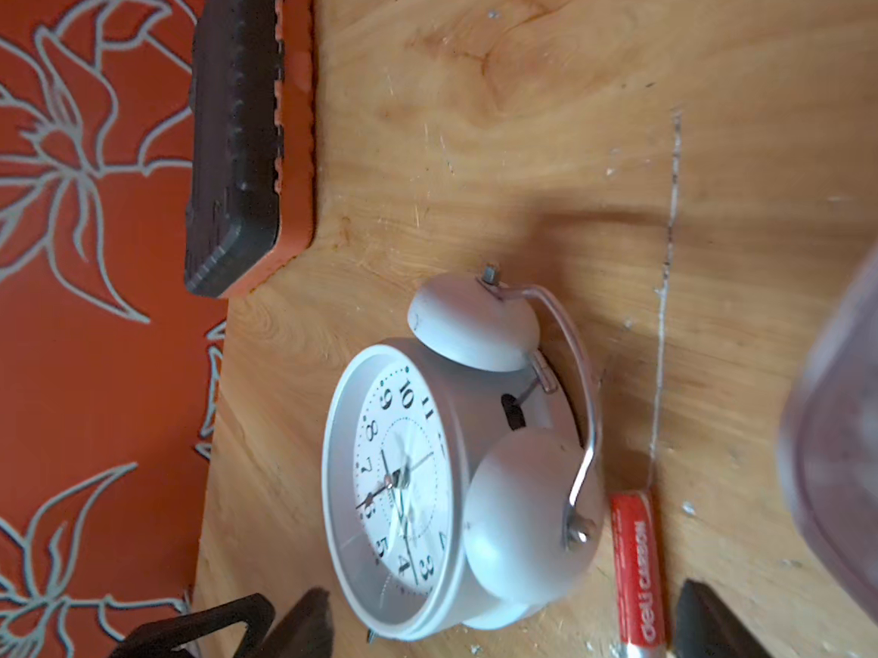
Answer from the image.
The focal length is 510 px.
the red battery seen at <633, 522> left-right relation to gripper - right
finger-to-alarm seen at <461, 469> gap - 6.5 cm
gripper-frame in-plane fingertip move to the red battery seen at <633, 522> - 3.7 cm to the right, 3.4 cm down
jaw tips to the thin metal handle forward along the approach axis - 4.4 cm
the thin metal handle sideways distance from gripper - 1.9 cm to the right
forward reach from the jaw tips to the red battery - 5.3 cm
